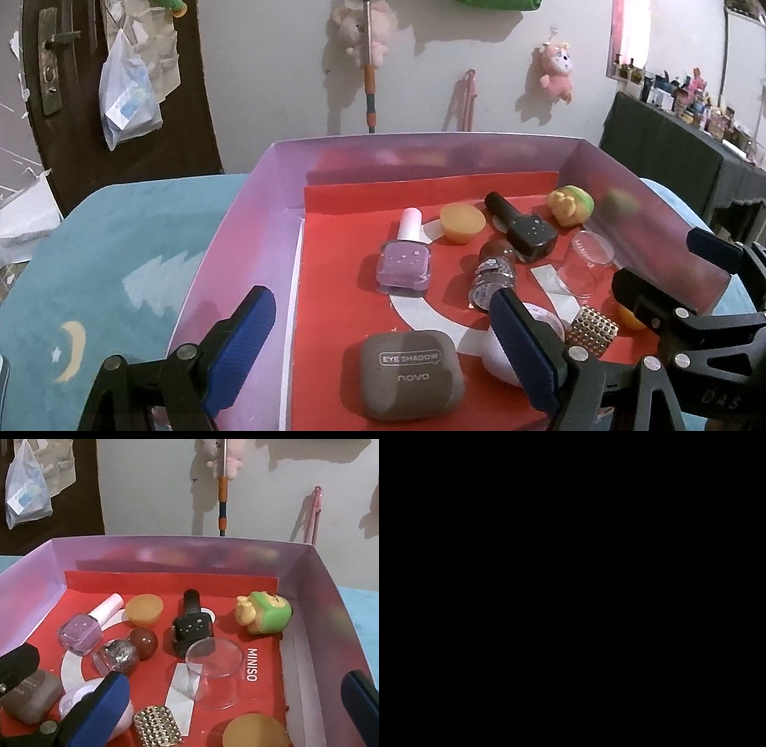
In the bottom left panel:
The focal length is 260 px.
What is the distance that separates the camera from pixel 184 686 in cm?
18.3

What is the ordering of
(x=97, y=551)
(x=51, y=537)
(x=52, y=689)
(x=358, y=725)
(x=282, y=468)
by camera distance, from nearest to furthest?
(x=358, y=725), (x=52, y=689), (x=97, y=551), (x=282, y=468), (x=51, y=537)

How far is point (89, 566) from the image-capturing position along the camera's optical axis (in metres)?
0.297

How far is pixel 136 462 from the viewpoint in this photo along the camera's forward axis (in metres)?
1.106

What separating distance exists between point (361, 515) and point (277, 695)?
3.506 feet

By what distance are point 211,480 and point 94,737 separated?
1.118 meters

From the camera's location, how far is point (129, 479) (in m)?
1.166

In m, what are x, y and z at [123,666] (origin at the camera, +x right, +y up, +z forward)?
(-0.051, -0.054, 0.183)

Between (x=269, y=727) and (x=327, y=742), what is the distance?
4.4cm

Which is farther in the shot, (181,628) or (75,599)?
(75,599)

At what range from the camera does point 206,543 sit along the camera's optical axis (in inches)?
10.04

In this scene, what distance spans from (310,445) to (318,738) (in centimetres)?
105.2

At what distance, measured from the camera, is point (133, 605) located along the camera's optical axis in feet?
0.815

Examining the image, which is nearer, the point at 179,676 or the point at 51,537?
the point at 179,676

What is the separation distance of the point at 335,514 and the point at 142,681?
1.070 meters

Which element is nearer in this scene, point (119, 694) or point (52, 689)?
point (119, 694)

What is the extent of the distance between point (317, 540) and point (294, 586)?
0.925 metres

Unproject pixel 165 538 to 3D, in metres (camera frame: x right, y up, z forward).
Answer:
(-0.026, 0.056, 0.262)

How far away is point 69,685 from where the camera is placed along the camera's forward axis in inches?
7.41

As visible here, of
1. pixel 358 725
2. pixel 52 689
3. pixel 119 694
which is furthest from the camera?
pixel 52 689

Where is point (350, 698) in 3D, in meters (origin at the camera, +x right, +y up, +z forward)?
(0.064, -0.044, 0.083)

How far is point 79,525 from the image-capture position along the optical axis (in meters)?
1.164

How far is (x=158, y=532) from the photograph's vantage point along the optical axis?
50.08 inches
